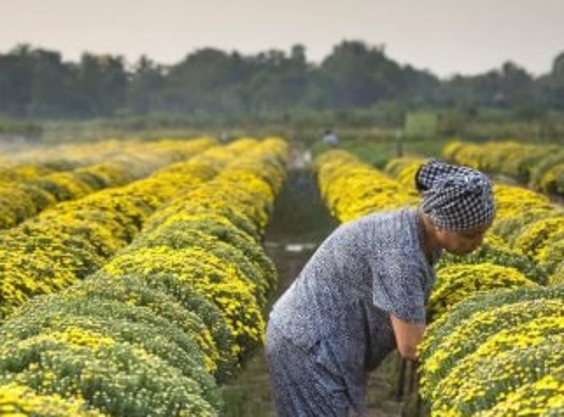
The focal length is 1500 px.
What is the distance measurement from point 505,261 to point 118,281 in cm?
368

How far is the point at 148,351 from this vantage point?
8.51 meters

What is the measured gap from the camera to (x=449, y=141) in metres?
72.1

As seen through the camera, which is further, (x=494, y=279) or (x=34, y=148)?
(x=34, y=148)

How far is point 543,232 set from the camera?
16.7m

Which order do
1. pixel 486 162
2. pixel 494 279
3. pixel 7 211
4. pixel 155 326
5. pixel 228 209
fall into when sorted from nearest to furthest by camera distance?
pixel 155 326, pixel 494 279, pixel 228 209, pixel 7 211, pixel 486 162

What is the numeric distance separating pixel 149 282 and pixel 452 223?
13.1ft

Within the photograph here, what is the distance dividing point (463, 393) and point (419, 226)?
3.14 ft

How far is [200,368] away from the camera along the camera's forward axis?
8744 millimetres

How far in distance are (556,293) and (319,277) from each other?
2.54 meters

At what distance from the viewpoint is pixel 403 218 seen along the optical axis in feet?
26.3

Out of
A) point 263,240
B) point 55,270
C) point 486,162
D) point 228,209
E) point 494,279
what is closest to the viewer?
point 494,279

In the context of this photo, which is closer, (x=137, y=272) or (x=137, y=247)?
(x=137, y=272)

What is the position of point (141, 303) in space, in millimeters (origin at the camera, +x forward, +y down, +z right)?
(10252, 654, -966)

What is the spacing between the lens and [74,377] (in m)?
7.44

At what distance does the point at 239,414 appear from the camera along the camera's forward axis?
14304 millimetres

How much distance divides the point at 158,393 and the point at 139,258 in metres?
4.86

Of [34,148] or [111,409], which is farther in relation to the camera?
[34,148]

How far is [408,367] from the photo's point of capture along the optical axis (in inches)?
610

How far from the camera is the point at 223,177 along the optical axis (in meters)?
28.5

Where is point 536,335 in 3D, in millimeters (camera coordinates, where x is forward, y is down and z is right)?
(8654, 731, 1465)

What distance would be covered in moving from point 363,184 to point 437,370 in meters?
17.9

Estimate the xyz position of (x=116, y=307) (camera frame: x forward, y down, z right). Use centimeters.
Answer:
(945, 62, -105)
